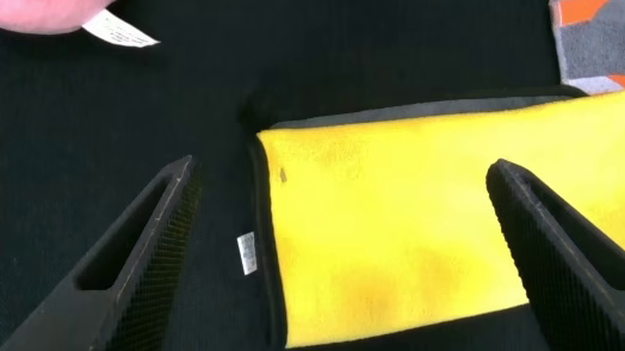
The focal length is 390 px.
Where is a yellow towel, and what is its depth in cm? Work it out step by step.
Pixel: (396, 264)
Edges: (467, 114), (494, 309)
Span in the image = √((494 - 467)² + (309 - 114)²) = 197 px
True span ≈ 13.3 cm
Depth = focal length × true span / span in the image = 390 × 13.3 / 197 = 26.3 cm
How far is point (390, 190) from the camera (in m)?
0.254
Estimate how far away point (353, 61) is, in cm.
28.6
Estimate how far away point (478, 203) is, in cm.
26.3
